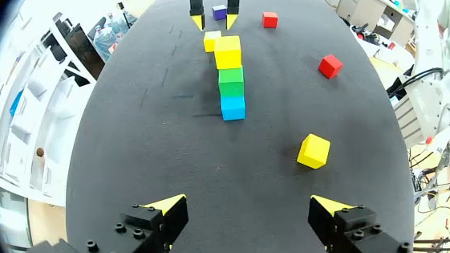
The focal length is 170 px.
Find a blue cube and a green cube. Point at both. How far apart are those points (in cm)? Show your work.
Blue cube: pixel (232, 104), depth ≈ 21.3 cm
Green cube: pixel (229, 78), depth ≈ 19.2 cm
Offset across the image ≈ 2.9 cm
Depth offset = 21.3 - 19.2 = 2.1 cm
Straight-line distance = √(offset across the image² + depth offset²) = √(2.9² + 2.1²) = 3.6 cm
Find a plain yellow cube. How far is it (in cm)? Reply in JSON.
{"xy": [210, 36], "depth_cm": 27.5}
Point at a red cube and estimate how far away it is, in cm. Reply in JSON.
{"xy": [330, 67], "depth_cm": 25.8}
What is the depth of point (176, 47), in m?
0.304
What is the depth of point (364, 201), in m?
0.193
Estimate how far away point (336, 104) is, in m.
0.255
